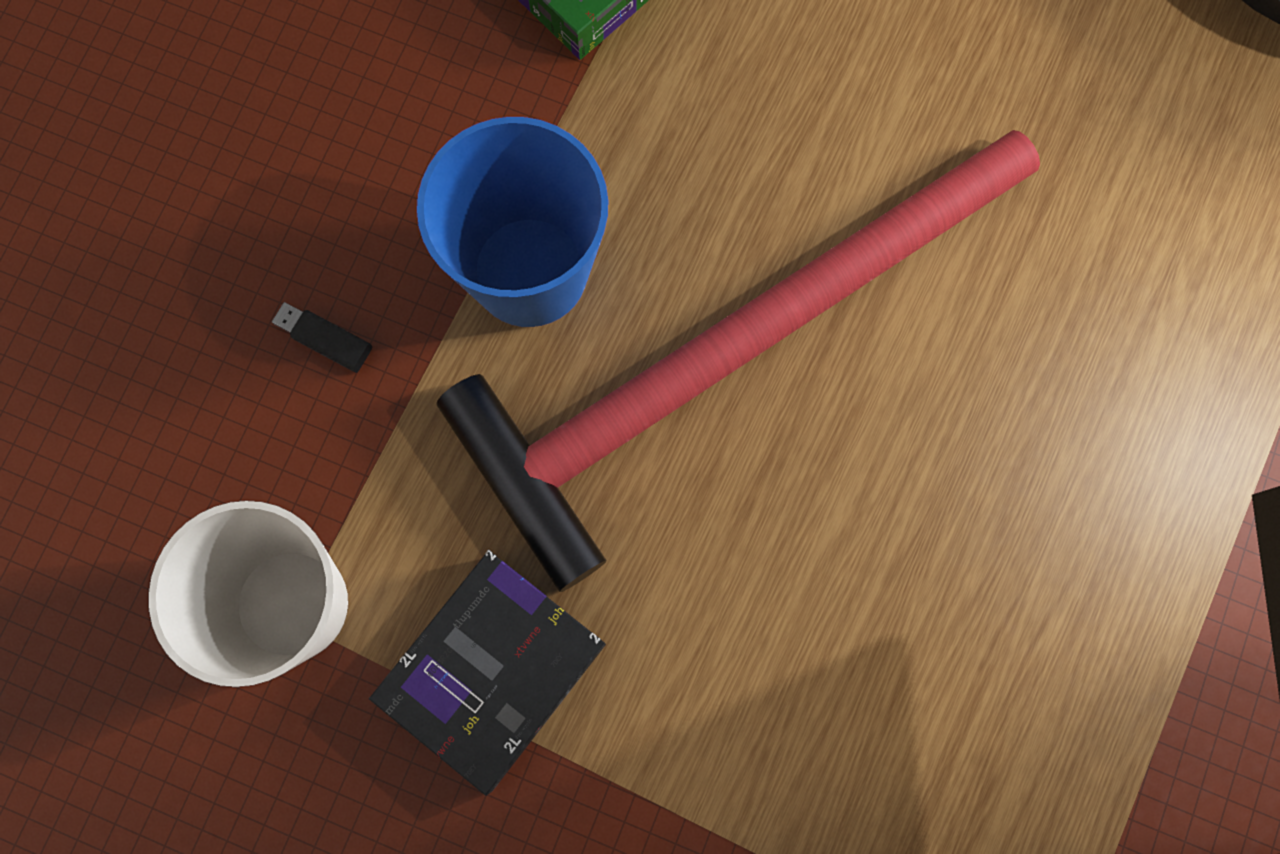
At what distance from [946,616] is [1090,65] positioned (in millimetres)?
305

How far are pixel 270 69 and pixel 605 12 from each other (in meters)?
0.181

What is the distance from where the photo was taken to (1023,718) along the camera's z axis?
0.590 m

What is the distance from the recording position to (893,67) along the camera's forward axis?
0.659 meters

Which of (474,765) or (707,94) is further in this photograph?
(707,94)

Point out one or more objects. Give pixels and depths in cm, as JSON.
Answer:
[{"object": "cup", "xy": [515, 217], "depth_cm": 63.2}]

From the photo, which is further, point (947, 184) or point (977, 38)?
point (977, 38)

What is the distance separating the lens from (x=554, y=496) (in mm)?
588

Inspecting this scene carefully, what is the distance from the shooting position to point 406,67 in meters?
0.658

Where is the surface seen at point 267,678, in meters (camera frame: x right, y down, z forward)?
(-0.155, 0.105, 0.516)

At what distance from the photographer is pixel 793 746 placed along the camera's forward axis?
1.924ft

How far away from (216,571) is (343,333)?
132 mm

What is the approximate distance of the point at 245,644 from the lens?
58.2 centimetres

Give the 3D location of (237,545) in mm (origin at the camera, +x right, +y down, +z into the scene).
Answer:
(-185, 54, 568)

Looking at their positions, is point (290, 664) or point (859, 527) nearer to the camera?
point (290, 664)

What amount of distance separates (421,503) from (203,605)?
0.111 meters

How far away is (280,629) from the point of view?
593 mm

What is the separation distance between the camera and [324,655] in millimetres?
595
